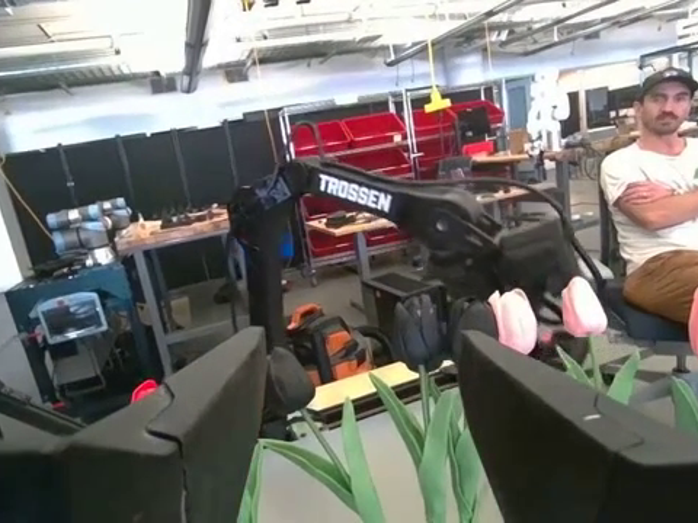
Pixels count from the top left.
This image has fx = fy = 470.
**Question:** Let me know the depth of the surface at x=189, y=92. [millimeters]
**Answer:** 4699 mm.

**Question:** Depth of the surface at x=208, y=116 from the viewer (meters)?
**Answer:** I'd estimate 4.749 m.

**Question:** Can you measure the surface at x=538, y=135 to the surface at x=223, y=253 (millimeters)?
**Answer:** roughly 2493 mm

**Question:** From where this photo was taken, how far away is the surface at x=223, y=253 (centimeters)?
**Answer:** Looks like 349.5 cm.

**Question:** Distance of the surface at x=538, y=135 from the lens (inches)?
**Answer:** Looks like 138.5 in.

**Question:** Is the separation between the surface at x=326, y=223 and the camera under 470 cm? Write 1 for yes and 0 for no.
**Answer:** 1

